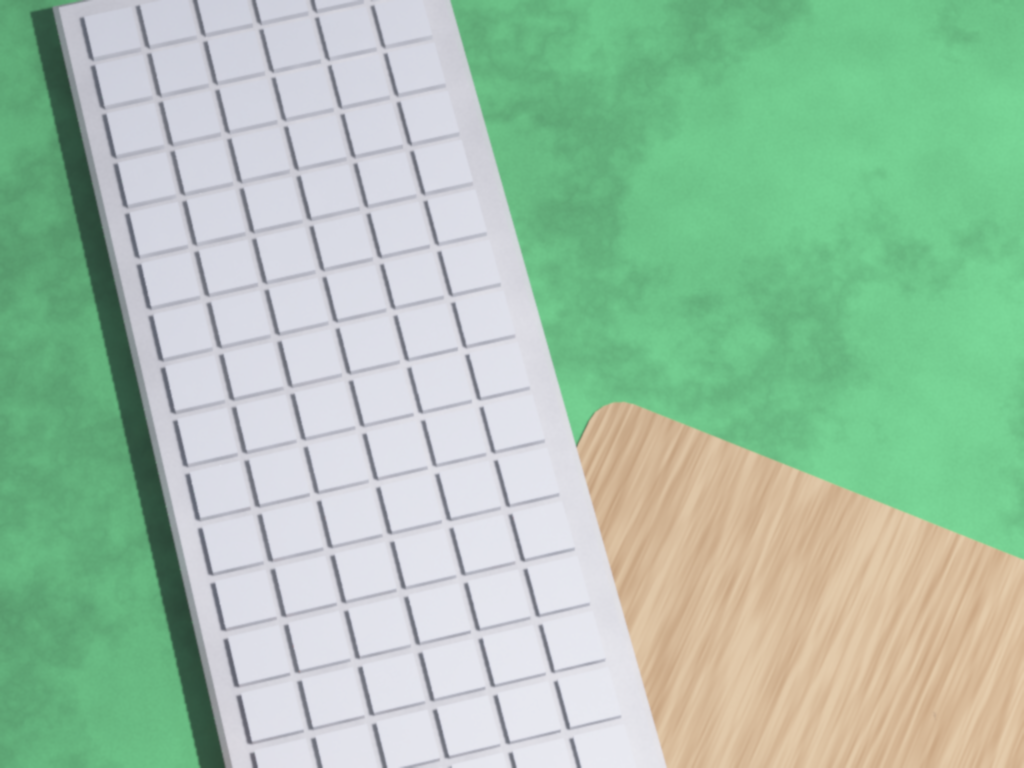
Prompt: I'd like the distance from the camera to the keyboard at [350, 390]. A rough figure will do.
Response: Depth: 1.16 m.

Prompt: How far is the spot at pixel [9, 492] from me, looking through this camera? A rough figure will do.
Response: Roughly 1.16 m from the viewpoint.

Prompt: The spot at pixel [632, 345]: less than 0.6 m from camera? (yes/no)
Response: no

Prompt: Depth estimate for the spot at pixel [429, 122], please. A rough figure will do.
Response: It's about 1.20 m away.

